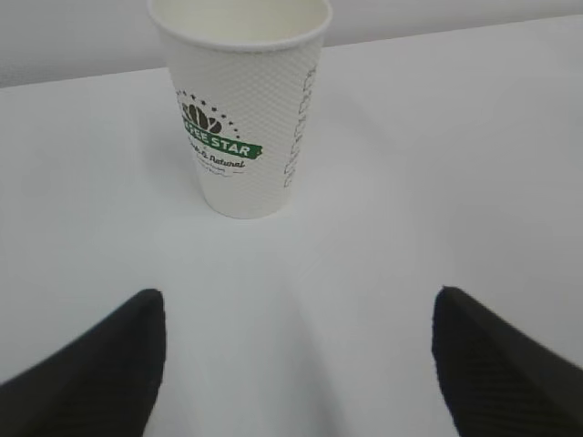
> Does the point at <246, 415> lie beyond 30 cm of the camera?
No
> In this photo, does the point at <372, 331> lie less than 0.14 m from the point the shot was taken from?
No
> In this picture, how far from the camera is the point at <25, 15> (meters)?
Estimated at 0.359 m.
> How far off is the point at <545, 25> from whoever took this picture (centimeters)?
51.1 cm from the camera.
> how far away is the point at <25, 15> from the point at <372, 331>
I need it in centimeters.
I'd say 35.7 cm.
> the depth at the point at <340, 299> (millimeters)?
It's 235 mm away.
